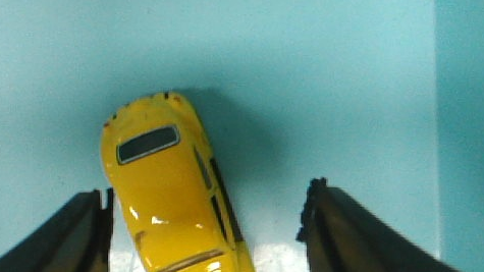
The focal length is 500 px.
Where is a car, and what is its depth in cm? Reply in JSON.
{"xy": [160, 166], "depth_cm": 19.8}
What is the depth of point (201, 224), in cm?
19.3
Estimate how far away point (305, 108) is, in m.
0.234
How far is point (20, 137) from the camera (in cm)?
23.7
